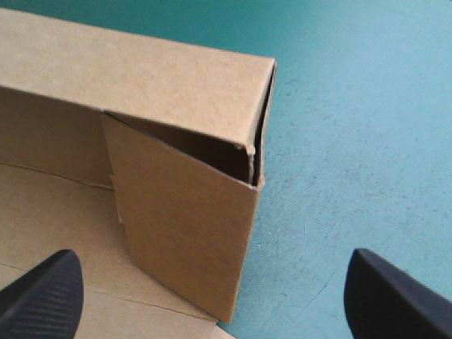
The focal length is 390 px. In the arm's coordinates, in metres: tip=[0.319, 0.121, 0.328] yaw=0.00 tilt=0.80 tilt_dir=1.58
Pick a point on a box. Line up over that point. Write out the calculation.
Box: pixel (153, 176)
Where the gripper would land: (206, 328)
Gap right in the picture: about -0.032 m
Gap up in the picture: about 0.071 m
Picture right, in the arm's axes = (cos(yaw), sin(yaw)) = (cos(0.00), sin(0.00)) = (1.000, 0.000)
Picture up, in the arm's axes = (-sin(yaw), cos(yaw)) = (0.000, 1.000)
Move = gap right * picture right + gap up * picture up = -0.032 * (1.000, 0.000) + 0.071 * (0.000, 1.000) = (-0.032, 0.071) m
Goal = tip + move = (0.319, 0.121) + (-0.032, 0.071) = (0.287, 0.192) m
Distance to move = sqrt((-0.032)^2 + 0.071^2) = 0.078 m
Lined up to begin with (within 0.02 m)? 0.078 >= 0.02, so no
